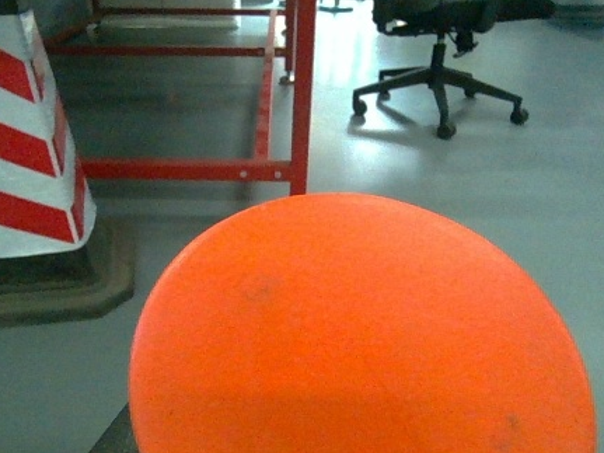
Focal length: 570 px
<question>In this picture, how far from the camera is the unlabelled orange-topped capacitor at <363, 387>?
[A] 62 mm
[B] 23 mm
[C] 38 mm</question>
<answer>A</answer>
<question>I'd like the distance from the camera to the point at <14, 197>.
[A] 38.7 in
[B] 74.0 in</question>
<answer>A</answer>
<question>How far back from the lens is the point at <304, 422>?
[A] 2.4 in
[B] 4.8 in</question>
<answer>A</answer>
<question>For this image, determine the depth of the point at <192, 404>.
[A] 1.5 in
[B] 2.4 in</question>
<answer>B</answer>
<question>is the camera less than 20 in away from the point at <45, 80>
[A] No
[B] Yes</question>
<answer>A</answer>
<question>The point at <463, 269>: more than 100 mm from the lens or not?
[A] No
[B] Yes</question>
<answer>A</answer>
